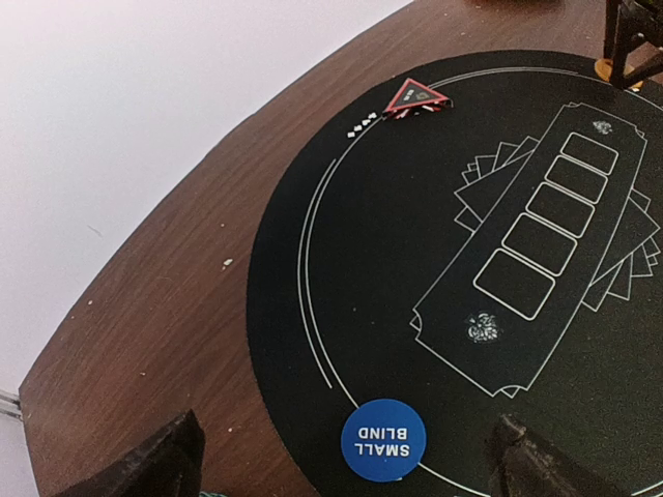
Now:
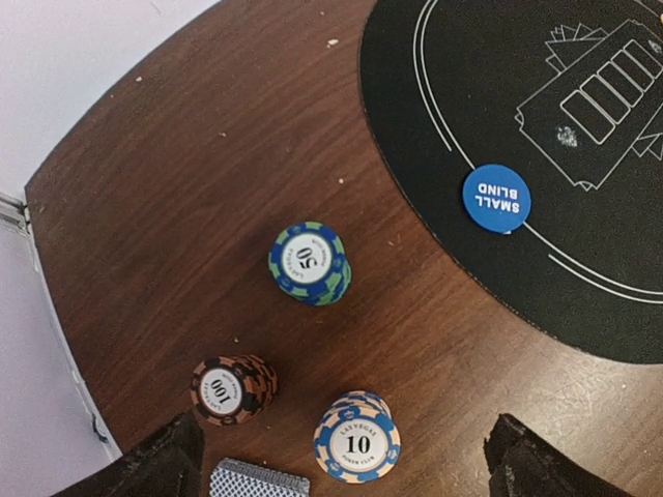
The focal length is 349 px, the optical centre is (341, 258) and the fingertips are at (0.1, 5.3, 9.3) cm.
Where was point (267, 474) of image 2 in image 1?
out of view
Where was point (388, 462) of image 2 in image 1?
out of view
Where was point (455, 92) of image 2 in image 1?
[339, 308]
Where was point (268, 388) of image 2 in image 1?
out of view
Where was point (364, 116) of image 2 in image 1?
[249, 355]
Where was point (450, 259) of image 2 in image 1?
out of view
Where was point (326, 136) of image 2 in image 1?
[219, 378]
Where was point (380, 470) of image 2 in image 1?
out of view
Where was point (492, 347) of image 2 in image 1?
out of view
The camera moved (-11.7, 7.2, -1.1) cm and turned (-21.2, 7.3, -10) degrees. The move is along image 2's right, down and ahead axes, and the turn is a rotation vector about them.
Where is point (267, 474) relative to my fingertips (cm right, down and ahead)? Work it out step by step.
Match in image 1: out of view, so can't triangulate
Depth by eye ~ 19.4 cm
Right of the camera ~ -4.8 cm
Down from the camera ~ 14.0 cm
Offset = (right, down, depth) - fingertips = (-4.8, 14.0, 19.4) - (0.1, 5.3, 9.3) = (-4.9, 8.7, 10.1) cm
Between the fingers? no
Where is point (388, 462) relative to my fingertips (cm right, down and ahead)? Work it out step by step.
Match in image 1: out of view, so can't triangulate
Depth by eye ~ 14.8 cm
Right of the camera ~ 2.3 cm
Down from the camera ~ 9.8 cm
Offset = (right, down, depth) - fingertips = (2.3, 9.8, 14.8) - (0.1, 5.3, 9.3) = (2.2, 4.5, 5.5) cm
Between the fingers? no
